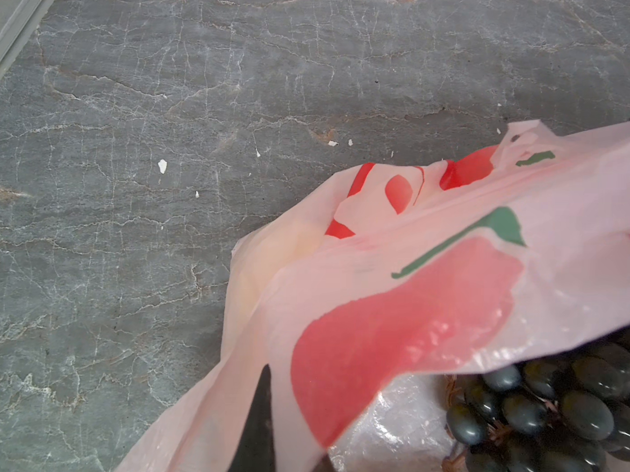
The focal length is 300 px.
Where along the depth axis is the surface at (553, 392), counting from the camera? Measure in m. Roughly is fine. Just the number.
0.17
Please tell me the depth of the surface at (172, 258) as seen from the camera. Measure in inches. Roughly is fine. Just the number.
8
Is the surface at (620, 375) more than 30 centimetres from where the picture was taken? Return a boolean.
false
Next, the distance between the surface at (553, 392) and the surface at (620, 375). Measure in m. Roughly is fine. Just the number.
0.03
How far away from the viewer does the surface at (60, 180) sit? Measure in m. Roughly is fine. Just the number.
0.19
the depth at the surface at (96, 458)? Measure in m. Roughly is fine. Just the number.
0.17
